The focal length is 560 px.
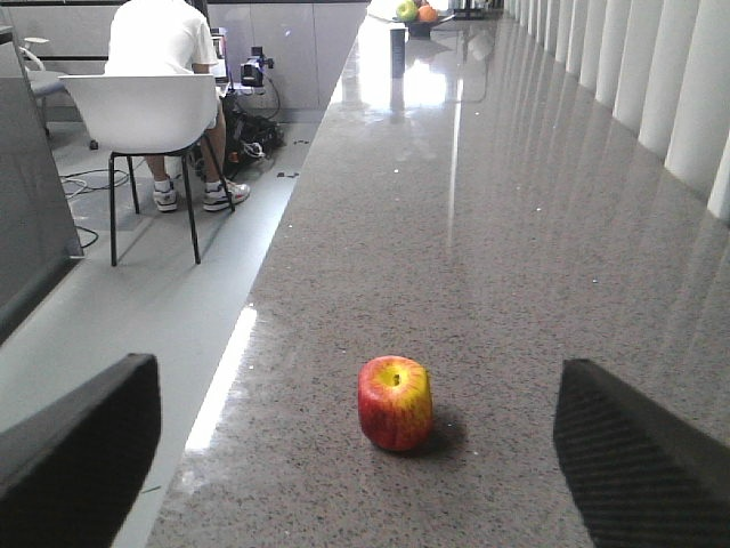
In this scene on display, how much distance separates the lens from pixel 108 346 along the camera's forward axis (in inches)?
77.08

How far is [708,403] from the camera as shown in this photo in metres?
0.532

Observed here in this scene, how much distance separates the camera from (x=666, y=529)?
83 millimetres

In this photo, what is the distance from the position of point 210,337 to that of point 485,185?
1.315 meters

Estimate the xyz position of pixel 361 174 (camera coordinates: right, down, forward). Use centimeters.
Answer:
(-0.4, -15.1, 103.9)

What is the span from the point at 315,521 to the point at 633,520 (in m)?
0.391

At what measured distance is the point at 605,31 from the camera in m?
1.350

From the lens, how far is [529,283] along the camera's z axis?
71.2 cm

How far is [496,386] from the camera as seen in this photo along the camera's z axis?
55.7 centimetres

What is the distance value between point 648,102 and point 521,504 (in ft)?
3.090

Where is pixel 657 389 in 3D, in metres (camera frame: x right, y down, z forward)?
(0.285, 0.130, 0.549)

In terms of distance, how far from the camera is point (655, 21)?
1.122 m

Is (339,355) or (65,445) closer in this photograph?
(65,445)

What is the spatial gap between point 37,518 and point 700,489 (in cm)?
9.2

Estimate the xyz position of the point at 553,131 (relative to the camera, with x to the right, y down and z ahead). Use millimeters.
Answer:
(409, -266, 1212)

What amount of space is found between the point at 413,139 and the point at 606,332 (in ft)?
2.209

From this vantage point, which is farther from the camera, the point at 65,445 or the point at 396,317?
the point at 396,317

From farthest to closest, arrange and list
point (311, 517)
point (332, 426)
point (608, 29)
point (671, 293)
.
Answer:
point (608, 29)
point (671, 293)
point (332, 426)
point (311, 517)

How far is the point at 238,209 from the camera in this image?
2.865 metres

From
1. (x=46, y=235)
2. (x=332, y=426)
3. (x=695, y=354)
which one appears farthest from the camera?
(x=46, y=235)

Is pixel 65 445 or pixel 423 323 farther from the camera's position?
pixel 423 323

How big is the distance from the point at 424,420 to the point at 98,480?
39.8 centimetres

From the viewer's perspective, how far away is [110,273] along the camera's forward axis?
2372 mm
